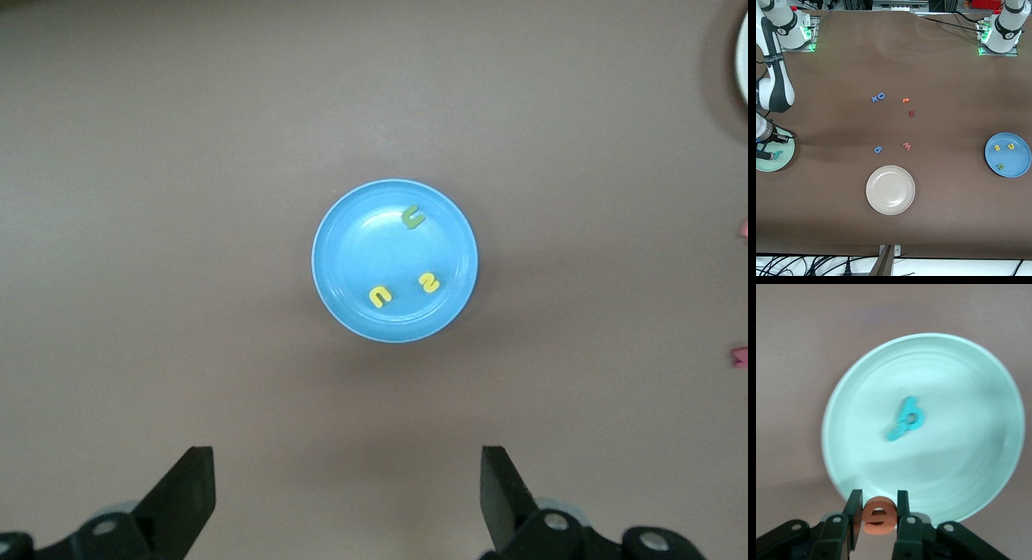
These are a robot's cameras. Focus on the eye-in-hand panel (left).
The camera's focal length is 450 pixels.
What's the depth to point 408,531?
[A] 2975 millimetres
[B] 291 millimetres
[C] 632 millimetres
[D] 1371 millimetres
C
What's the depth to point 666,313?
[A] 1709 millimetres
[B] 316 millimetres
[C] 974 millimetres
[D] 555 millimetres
D
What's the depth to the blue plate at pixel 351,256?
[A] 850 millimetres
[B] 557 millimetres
B
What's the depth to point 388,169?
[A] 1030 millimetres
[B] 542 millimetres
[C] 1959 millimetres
B
